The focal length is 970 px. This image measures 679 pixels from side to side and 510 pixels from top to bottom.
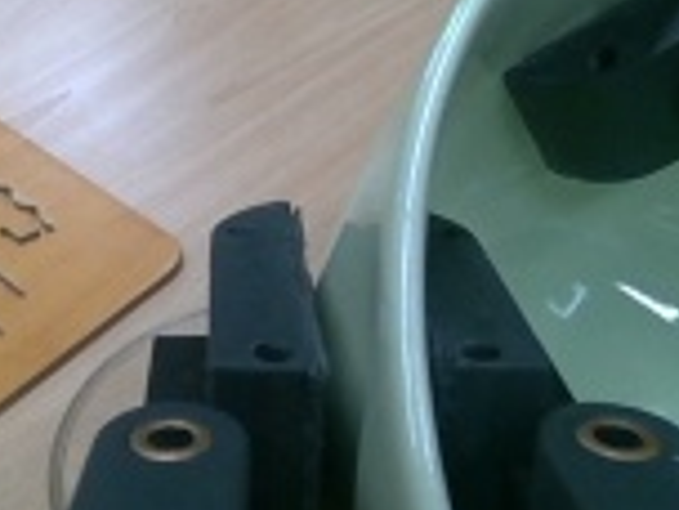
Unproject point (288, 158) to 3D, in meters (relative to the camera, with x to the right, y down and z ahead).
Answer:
(-0.020, -0.037, 0.369)

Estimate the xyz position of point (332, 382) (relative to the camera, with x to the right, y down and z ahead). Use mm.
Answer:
(-1, 11, 85)

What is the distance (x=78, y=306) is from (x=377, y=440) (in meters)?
0.252

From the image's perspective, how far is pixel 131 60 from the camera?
41.6 cm

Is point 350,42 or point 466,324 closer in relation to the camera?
point 466,324

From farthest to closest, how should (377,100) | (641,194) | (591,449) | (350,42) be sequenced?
(350,42) > (377,100) > (641,194) > (591,449)

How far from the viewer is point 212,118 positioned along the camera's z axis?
387mm

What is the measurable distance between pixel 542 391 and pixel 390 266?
0.050 ft

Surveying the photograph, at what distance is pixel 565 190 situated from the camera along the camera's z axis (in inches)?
5.94

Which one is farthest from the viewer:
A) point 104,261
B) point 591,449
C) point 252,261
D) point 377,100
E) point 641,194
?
point 377,100

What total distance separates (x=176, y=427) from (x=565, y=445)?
28mm

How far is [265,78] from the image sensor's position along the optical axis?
40.6cm

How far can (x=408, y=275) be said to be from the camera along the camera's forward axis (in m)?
0.079

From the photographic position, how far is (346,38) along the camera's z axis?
0.425 m

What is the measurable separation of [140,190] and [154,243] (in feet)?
0.110

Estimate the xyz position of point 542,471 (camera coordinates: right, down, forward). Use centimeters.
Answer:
(1.4, 1.5, 7.0)

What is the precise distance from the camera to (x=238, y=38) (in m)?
0.426

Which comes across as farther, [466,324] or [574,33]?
[574,33]

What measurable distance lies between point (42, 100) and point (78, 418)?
0.540ft

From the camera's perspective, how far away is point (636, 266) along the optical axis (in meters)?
0.166

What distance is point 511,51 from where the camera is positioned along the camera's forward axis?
108 millimetres

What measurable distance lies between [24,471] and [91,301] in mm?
63

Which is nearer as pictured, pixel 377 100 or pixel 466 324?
pixel 466 324
